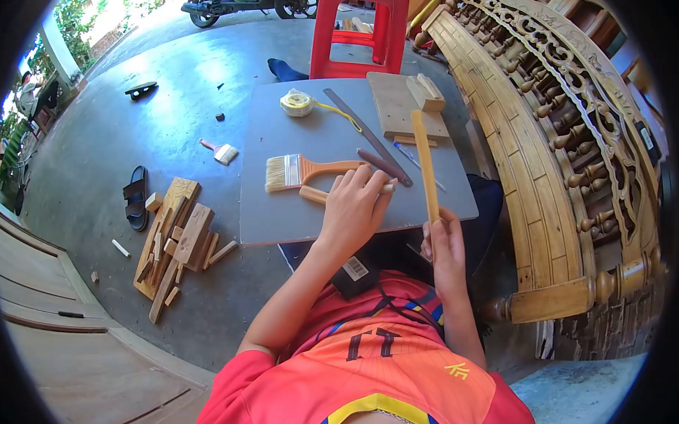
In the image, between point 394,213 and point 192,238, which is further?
point 192,238

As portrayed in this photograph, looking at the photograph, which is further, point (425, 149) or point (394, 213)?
point (394, 213)

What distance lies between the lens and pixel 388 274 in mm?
391

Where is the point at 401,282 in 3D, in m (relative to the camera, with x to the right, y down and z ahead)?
(0.113, 0.129, 0.385)

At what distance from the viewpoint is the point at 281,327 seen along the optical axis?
1.008 feet

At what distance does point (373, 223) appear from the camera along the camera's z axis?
324 mm

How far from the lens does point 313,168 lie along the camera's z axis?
0.390 metres

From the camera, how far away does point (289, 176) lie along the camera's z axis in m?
0.382

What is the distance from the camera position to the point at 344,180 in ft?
1.090

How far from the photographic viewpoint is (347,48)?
0.992m

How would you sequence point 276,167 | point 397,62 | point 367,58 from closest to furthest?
point 276,167
point 397,62
point 367,58

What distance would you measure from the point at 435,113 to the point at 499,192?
0.324 metres

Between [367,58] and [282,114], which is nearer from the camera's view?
[282,114]

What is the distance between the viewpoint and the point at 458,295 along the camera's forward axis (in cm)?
29.0

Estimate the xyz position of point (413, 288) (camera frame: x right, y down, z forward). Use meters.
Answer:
(0.136, 0.141, 0.380)

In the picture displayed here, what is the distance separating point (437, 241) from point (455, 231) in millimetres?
51

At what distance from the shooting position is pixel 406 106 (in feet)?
1.514

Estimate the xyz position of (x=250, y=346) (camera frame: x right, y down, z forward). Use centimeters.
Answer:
(-14.2, 21.7, 29.4)

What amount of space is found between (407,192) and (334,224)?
16.6 centimetres

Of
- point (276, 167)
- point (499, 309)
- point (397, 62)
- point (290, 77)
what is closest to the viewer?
point (276, 167)

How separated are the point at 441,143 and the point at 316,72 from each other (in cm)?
51.6

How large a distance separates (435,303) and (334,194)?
283 mm

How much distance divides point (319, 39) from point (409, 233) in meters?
0.666
